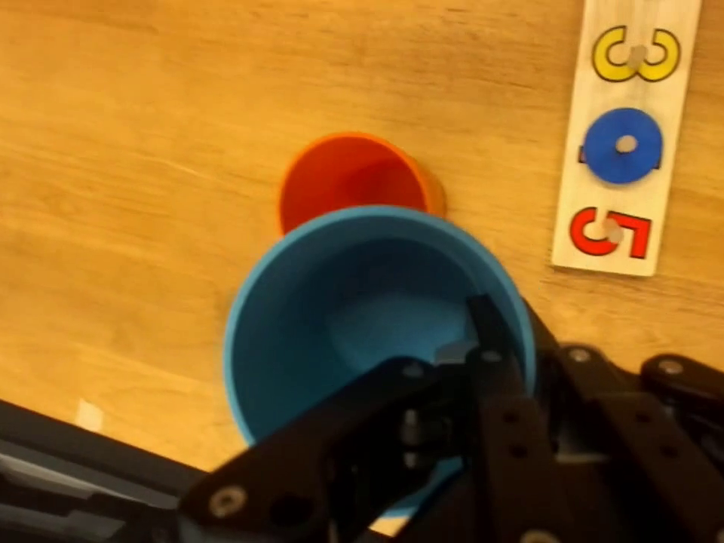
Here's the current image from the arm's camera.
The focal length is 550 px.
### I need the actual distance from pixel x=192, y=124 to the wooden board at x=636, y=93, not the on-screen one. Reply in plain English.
About 10.8 inches, straight-line.

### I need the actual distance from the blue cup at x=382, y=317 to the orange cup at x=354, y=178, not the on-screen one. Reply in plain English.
About 5.6 inches, straight-line.

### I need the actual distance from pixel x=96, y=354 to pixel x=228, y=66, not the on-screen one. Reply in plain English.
About 9.6 inches, straight-line.

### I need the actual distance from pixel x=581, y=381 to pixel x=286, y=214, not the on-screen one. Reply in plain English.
About 7.6 inches, straight-line.

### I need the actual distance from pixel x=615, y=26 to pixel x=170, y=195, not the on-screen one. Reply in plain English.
About 11.8 inches, straight-line.

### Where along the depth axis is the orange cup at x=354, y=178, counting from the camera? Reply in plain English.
Roughly 12.8 inches from the viewpoint.

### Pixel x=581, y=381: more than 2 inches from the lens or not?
yes

